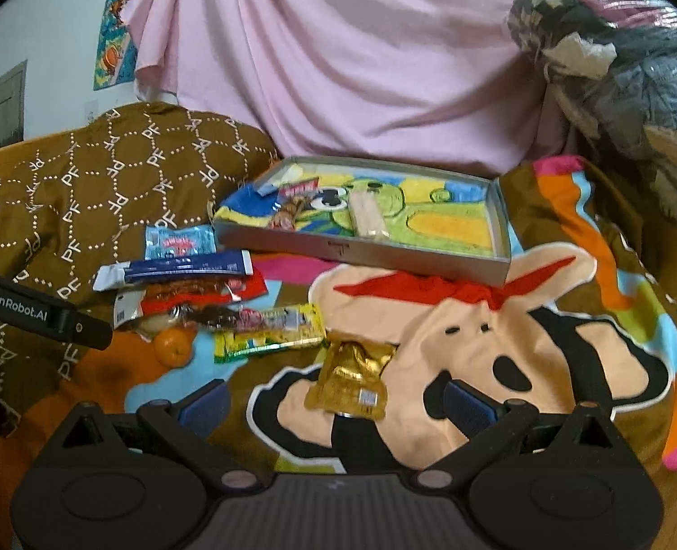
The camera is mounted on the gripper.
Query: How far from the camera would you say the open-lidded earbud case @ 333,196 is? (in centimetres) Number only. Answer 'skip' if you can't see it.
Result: skip
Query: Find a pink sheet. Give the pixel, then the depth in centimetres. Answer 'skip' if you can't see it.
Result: 357,79, 55.7 centimeters
